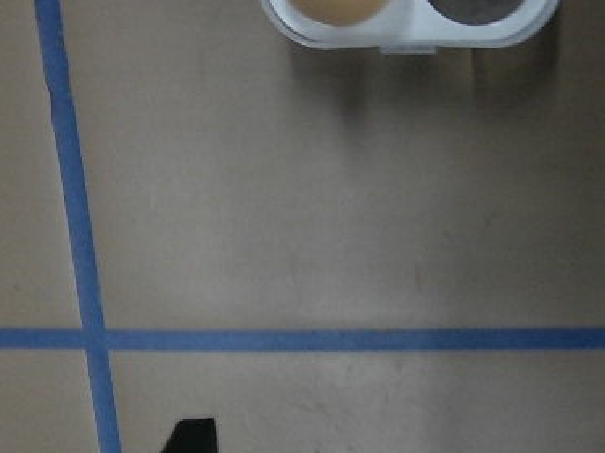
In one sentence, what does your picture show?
It shows a tan-grey surface with crossing blue tape lines, a partly visible white object with two round areas at the top, and a small black shape at the bottom.

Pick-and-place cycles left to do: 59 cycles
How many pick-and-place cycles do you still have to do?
59 cycles

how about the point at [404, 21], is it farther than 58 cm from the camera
no

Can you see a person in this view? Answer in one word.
No

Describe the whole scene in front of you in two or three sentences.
A plain tan-grey surface is marked with two strips of blue tape that cross towards the lower left. At the top edge is part of a white object with rounded ends and two round areas, one tan and one dark. A small black shape pokes in at the bottom edge.

